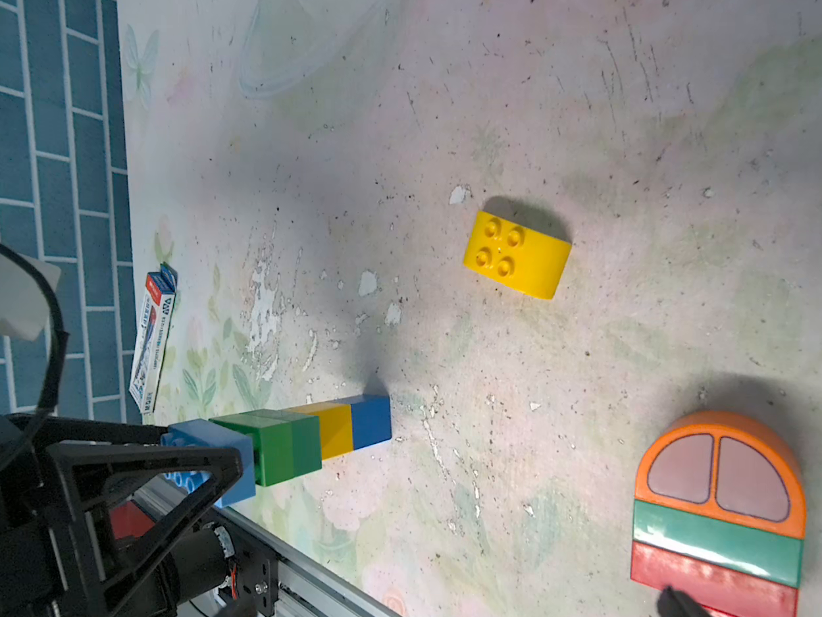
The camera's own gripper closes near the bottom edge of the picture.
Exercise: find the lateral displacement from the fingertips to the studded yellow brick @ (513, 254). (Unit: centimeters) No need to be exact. 4 cm right
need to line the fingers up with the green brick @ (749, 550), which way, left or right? right
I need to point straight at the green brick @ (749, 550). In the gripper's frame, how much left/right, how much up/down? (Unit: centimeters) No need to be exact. 12 cm right, then 6 cm down
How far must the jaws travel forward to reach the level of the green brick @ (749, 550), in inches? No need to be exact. 3 in
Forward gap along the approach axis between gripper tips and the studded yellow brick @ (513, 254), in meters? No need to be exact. 0.18 m
